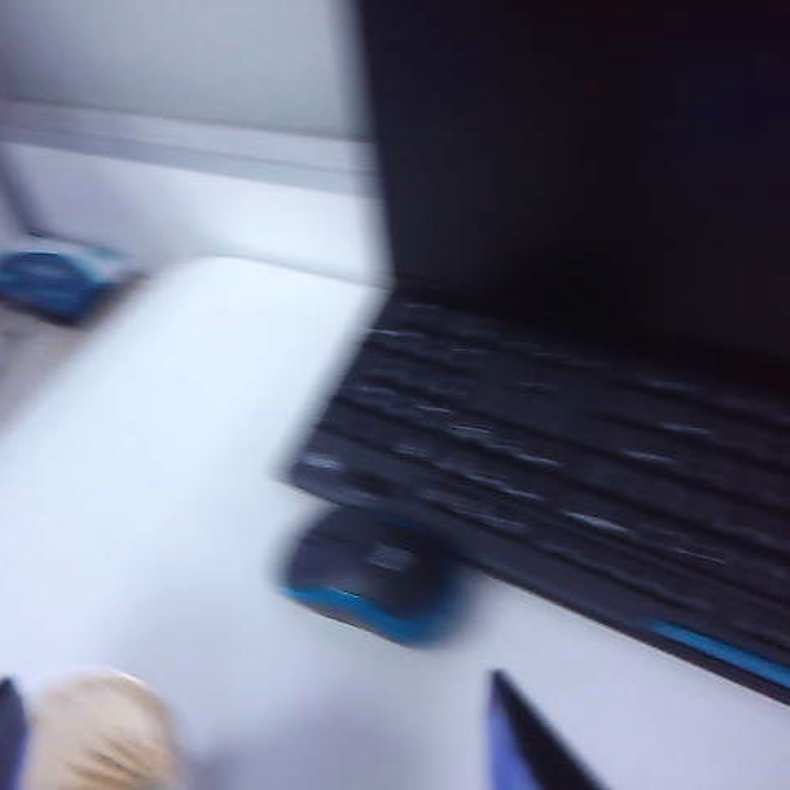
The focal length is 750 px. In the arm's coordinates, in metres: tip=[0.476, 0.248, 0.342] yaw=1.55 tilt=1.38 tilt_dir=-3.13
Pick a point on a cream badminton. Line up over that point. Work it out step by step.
Cream badminton: pixel (102, 734)
Where the gripper would land: below the picture
Error right in the picture: about -0.103 m
Error up in the picture: about 0.071 m
Picture right, in the arm's axes = (cos(yaw), sin(yaw)) = (cos(1.55), sin(1.55)) = (0.021, 1.000)
Picture up, in the arm's axes = (-sin(yaw), cos(yaw)) = (-1.000, 0.021)
Move = error right * picture right + error up * picture up = -0.103 * (0.021, 1.000) + 0.071 * (-1.000, 0.021) = (-0.073, -0.102) m
Target = tip + move = (0.476, 0.248) + (-0.073, -0.102) = (0.403, 0.146) m
Distance to move = sqrt((-0.073)^2 + (-0.102)^2) = 0.125 m
Lined up before moving (within 0.02 m)? 0.125 >= 0.02, so no
